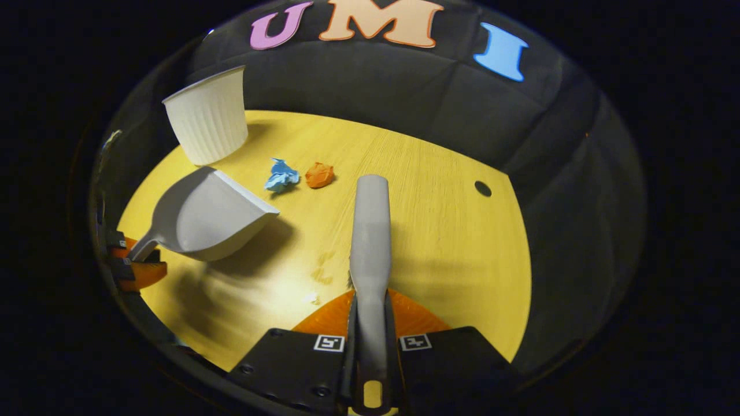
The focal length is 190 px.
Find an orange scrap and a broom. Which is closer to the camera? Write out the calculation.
Orange scrap: at (319, 174), depth ≈ 35.8 cm
Broom: at (370, 231), depth ≈ 13.9 cm
Comparison: 13.9 < 35.8
Closer to the camera: broom
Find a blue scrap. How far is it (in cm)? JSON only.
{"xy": [281, 176], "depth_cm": 33.1}
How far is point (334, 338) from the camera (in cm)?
6.9
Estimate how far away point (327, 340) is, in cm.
6.7
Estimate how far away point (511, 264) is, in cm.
31.4
